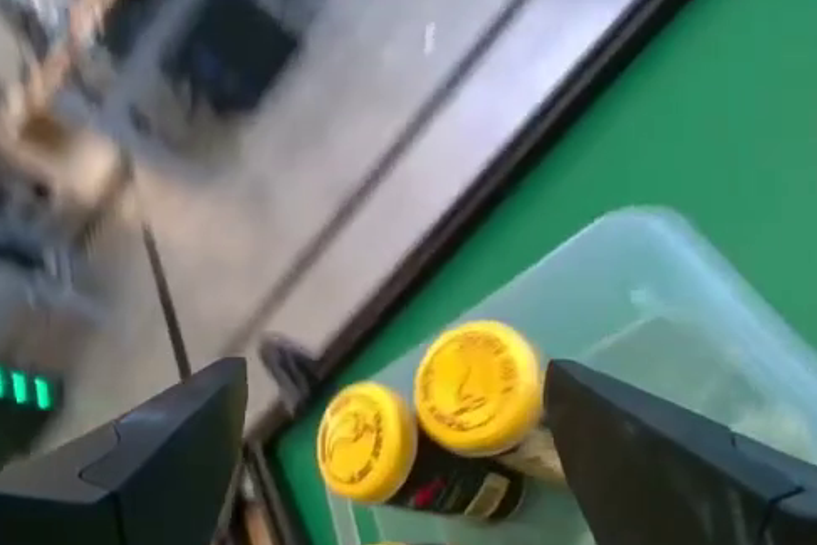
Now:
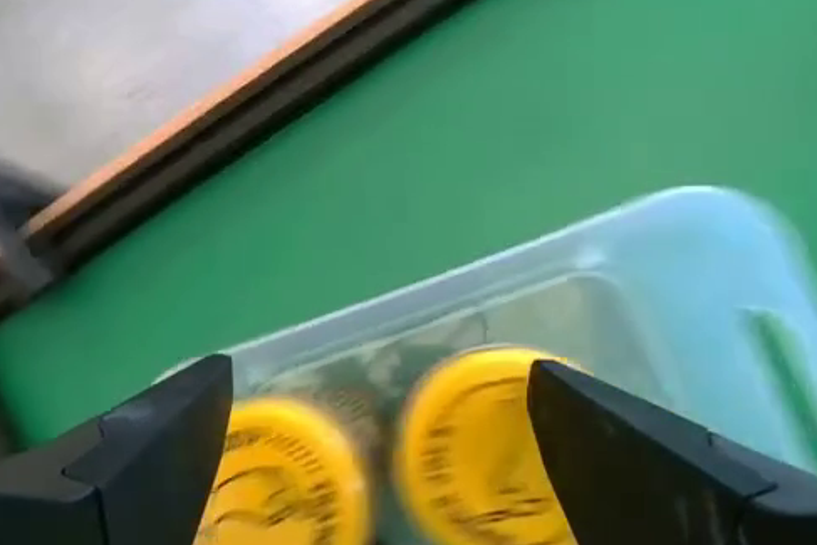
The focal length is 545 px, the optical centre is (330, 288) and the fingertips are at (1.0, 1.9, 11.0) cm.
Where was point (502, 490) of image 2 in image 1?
[464, 397]
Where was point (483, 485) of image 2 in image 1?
[453, 397]
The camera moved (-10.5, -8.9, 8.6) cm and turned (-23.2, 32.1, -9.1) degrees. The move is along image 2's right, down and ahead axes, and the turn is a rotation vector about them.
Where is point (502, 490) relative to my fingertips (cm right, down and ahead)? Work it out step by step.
In image 1: (464, 397)
Lens distortion: small
Without the rotation = (464, 397) rotated by (23.2, -32.1, 9.1) degrees = (146, 163)
Shift in x = 146 - 502 = -356 px
Pixels from centre = 146 - 330 = -184 px
Depth = (focal length * move right - pixels from centre * move ahead) / shift = (545 * (-10.5) - (-184) * 8.6) / (-356) = (-5722.5 - (-1582.4)) / (-356) = -4140.1 / (-356) = 11.6 cm
Right of the camera = (x - centre x) * depth / focal length = (502 - 330) * 11.6 / 545 = 3.7 cm
Down from the camera = (y - centre y) * depth / focal length = (490 - 288) * 11.6 / 545 = 4.3 cm
Offset = (right, down, depth) - fingertips = (3.7, 4.3, 11.6) - (1.0, 1.9, 11.0) = (2.7, 2.4, 0.6) cm
Is that point where the fingertips would close? no
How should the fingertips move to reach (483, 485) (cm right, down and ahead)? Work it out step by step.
In image 1: (453, 397)
Lens distortion: small
Without the rotation = (453, 397) rotated by (23.2, -32.1, 9.1) degrees = (134, 161)
Shift in x = 134 - 483 = -349 px
Pixels from centre = 134 - 330 = -196 px
Depth = (focal length * move right - pixels from centre * move ahead) / shift = (545 * (-10.5) - (-196) * 8.6) / (-349) = (-5722.5 - (-1685.6)) / (-349) = -4036.9 / (-349) = 11.6 cm
Right of the camera = (x - centre x) * depth / focal length = (483 - 330) * 11.6 / 545 = 3.3 cm
Down from the camera = (y - centre y) * depth / focal length = (485 - 288) * 11.6 / 545 = 4.2 cm
Offset = (right, down, depth) - fingertips = (3.3, 4.2, 11.6) - (1.0, 1.9, 11.0) = (2.3, 2.3, 0.6) cm
Is that point where the fingertips would close? no
